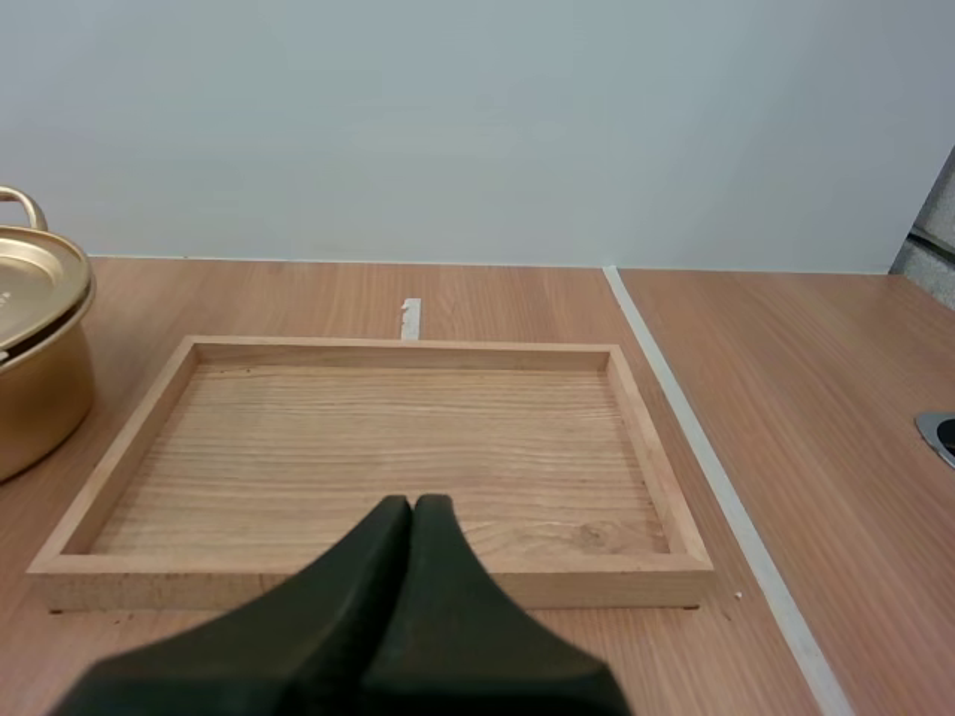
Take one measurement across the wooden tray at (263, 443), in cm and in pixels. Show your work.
Physical span: about 26.0 cm
Edge pixels: (92, 473), (671, 470)
Span in the image = sqrt((671 - 92)^2 + (473 - 470)^2) = 579 px
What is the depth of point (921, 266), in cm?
49.5
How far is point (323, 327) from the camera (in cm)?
39.9
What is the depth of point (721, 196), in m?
0.464
